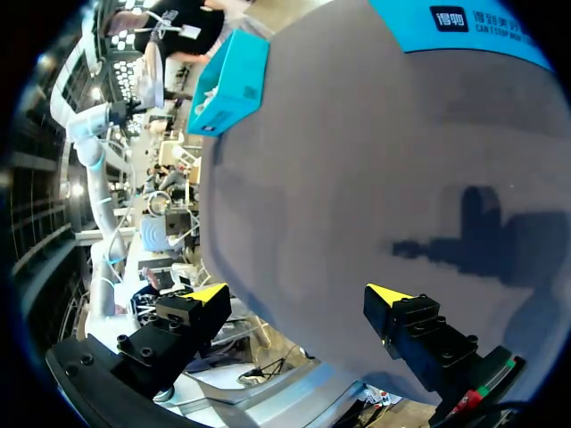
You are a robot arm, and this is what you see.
Is the spot at pixel (385, 204) at less than 0.1 metres from the camera? True or false? False.
I want to know how far the spot at pixel (281, 149) is from the camera. The camera is 0.411 metres from the spot at pixel (281, 149).
Is the distance from the camera to the spot at pixel (394, 266) smaller than the distance from the camera to the spot at pixel (326, 336)? True or false? True.
Figure out whether the spot at pixel (353, 279) or the spot at pixel (230, 162) is nearer the camera. The closer one is the spot at pixel (353, 279).
From where this photo was taken, how far away is the spot at pixel (162, 348)? Roughly 0.041 metres from the viewpoint.
